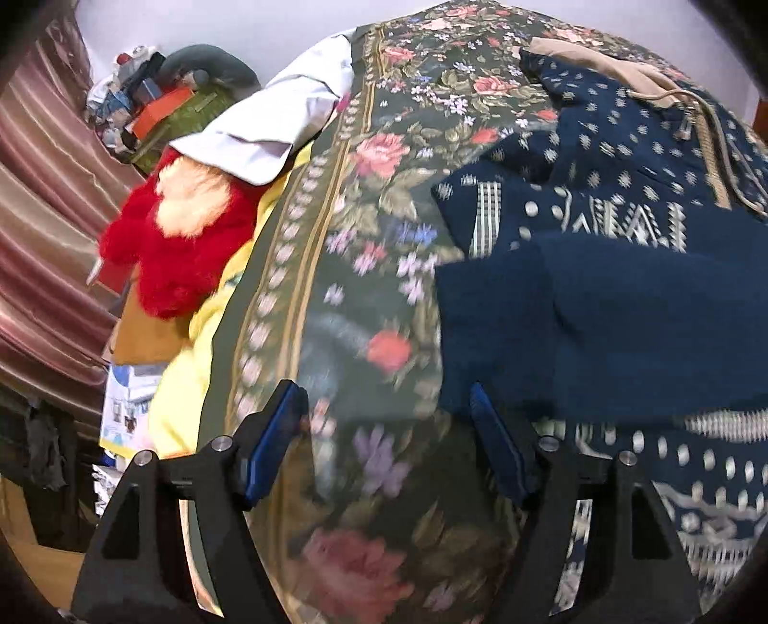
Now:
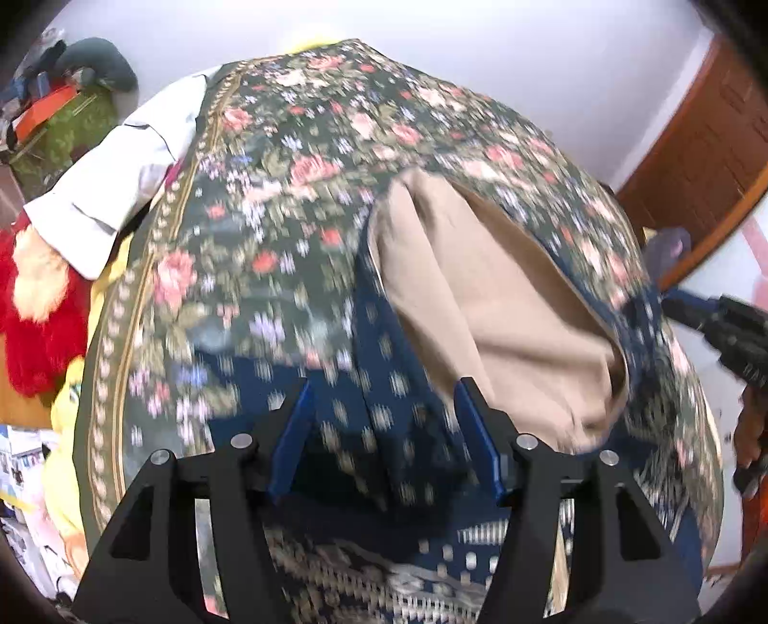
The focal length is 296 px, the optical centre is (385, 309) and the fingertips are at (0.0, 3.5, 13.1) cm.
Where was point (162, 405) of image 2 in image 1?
[374, 262]
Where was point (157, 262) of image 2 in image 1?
[355, 146]
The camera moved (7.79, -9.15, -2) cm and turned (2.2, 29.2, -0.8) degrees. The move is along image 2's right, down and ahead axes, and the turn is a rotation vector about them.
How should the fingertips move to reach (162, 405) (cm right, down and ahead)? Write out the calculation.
Same point in image 1: (374, 262)
Lens distortion: too large to triangulate
Estimated depth ≈ 16.1 cm
Right of the camera ≈ -16.3 cm
Down from the camera ≈ 7.0 cm
Offset = (right, down, depth) - fingertips = (-16.3, 7.0, 16.1) - (0.0, 3.5, 13.1) = (-16.3, 3.5, 3.0) cm
Would the fingertips close on that exact spot? no
